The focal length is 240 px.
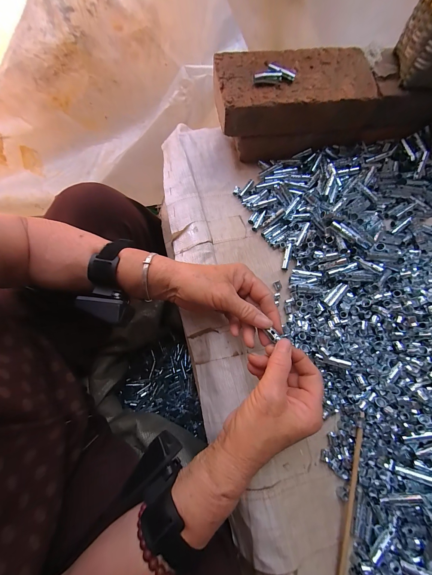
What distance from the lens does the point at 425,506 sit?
0.255 metres

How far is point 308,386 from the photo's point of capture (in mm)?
237

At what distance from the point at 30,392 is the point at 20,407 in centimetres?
2.1

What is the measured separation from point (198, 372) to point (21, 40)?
64.6 cm

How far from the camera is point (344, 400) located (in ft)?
1.020

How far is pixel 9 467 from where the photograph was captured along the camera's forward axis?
0.233 metres

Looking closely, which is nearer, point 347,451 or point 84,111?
point 347,451

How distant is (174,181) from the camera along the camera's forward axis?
40.9 centimetres

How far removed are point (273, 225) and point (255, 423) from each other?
0.286m

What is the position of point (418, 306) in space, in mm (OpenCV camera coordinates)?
(263, 25, 316)

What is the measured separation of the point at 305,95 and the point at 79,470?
24.57 inches

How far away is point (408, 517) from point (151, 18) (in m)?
0.877

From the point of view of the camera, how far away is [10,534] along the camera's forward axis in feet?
0.695

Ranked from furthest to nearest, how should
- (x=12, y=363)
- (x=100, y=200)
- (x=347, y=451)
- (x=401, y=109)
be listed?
(x=401, y=109) → (x=100, y=200) → (x=347, y=451) → (x=12, y=363)

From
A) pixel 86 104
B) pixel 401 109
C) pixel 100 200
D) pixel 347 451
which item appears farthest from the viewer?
pixel 86 104

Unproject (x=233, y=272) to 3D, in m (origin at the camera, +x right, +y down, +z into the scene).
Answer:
(0.020, -0.017, 0.278)

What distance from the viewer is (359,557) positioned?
0.869ft

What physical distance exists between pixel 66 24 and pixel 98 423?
2.299ft

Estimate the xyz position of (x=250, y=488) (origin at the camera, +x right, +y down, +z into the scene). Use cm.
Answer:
(3.9, 23.1, 27.9)

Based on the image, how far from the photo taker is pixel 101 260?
0.925 ft

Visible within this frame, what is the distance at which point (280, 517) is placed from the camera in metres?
0.267

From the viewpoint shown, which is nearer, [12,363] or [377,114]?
[12,363]

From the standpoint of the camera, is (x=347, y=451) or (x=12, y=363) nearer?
(x=12, y=363)
